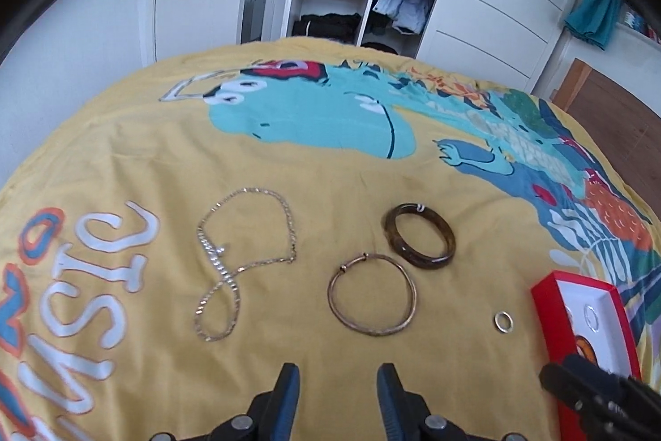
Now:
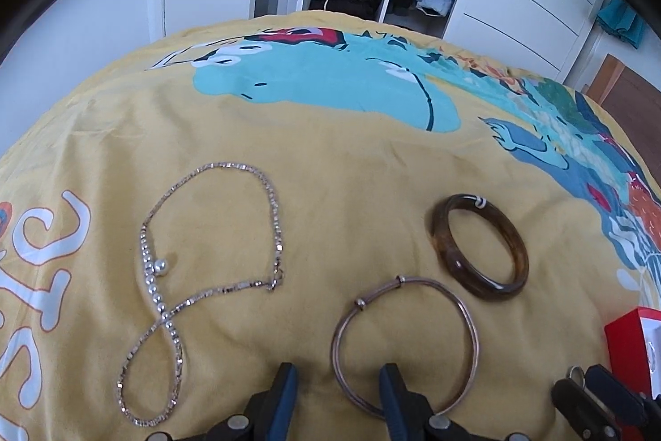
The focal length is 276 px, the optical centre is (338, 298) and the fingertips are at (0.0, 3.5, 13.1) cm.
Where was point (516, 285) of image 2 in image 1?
[442, 258]
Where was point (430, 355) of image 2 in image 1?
[387, 294]
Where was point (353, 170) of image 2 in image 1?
[336, 192]
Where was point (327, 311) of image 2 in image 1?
[324, 274]
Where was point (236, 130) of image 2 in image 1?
[255, 164]
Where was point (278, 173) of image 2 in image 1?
[289, 194]
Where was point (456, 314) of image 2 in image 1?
[401, 275]
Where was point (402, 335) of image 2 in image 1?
[370, 285]
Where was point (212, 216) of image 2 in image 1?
[249, 222]
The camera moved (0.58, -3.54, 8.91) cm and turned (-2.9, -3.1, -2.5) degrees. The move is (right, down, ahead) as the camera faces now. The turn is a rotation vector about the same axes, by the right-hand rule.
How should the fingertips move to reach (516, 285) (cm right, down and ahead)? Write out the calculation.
In image 1: (442, 258)
Lens distortion: too large to triangulate
Estimated depth ≈ 14.0 cm
Right of the camera ≈ 10.6 cm
Down from the camera ≈ -0.8 cm
From the fingertips = (right, down, depth) - fingertips = (10.6, -0.8, 14.0) - (0.0, 3.5, 13.1) = (10.6, -4.3, 0.9) cm
Between the fingers? no
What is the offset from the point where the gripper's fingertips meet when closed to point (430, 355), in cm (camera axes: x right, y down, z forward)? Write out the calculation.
In image 1: (387, 294)
Lens distortion: small
Without the rotation = (387, 294) rotated by (2.9, 3.1, 2.5) degrees = (403, 282)
Disparity in y = 282 - 355 = -73 px
Pixels from centre = 282 - 298 = -16 px
Depth = (focal length × move down - pixels from centre × move ahead) / disparity = (276 × (-3.54) - (-16) × 8.91) / (-73) = (-977.04 - (-142.56)) / (-73) = -834.48 / (-73) = 11.4 cm
Right of the camera ≈ 4.0 cm
Down from the camera ≈ 2.5 cm
From the fingertips = (right, down, depth) - fingertips = (4.0, 2.5, 11.4) - (0.0, 3.5, 13.1) = (4.0, -1.0, -1.7) cm
Between the fingers? maybe
